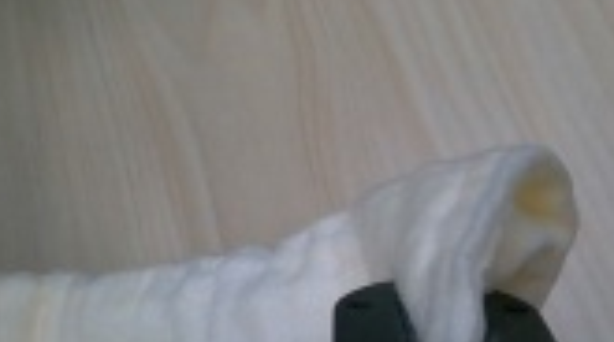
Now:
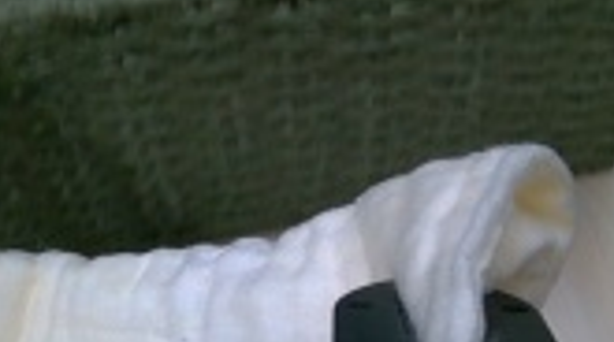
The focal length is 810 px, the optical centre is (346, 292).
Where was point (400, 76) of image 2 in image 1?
out of view
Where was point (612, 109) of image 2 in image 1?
out of view
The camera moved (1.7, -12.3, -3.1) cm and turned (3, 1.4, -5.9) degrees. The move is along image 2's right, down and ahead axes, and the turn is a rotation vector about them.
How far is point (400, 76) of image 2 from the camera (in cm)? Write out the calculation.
Same point in image 1: out of view, so can't triangulate
Estimated depth ≈ 25.5 cm
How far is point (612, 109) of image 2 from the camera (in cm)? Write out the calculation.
Same point in image 1: out of view, so can't triangulate
Estimated depth ≈ 29.8 cm
